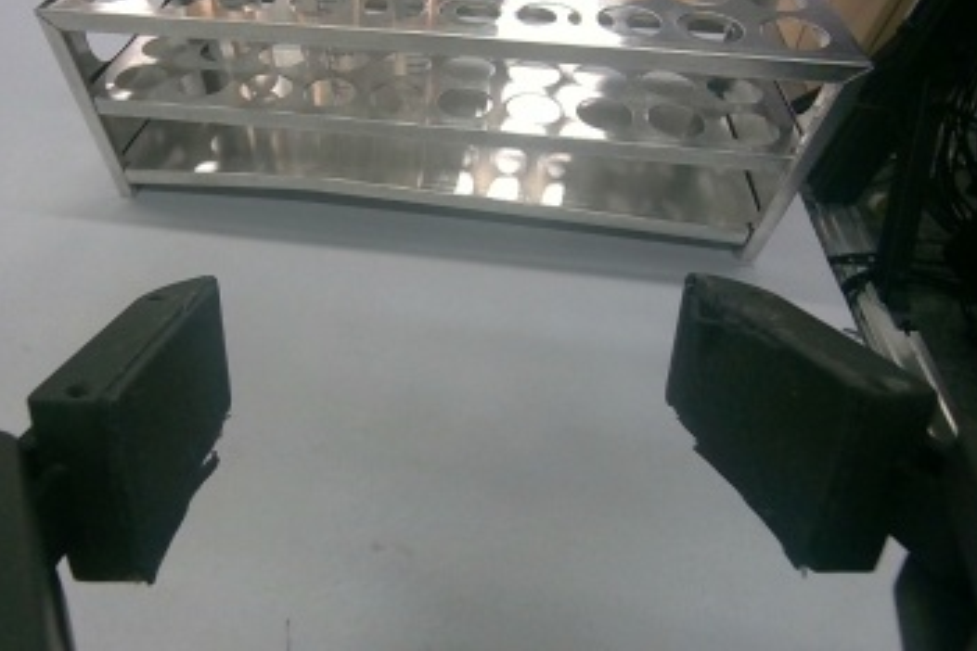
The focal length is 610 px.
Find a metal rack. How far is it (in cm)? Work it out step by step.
Position in the image: (563, 101)
Edges: (87, 119), (836, 119)
Apparent size = 836 - 87 = 749 px
Actual size ≈ 24.2 cm
Distance = focal length · actual size / apparent size = 610 · 24.2 / 749 = 19.7 cm
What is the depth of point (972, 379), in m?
1.003
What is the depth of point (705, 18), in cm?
17.9
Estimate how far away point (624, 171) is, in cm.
20.4
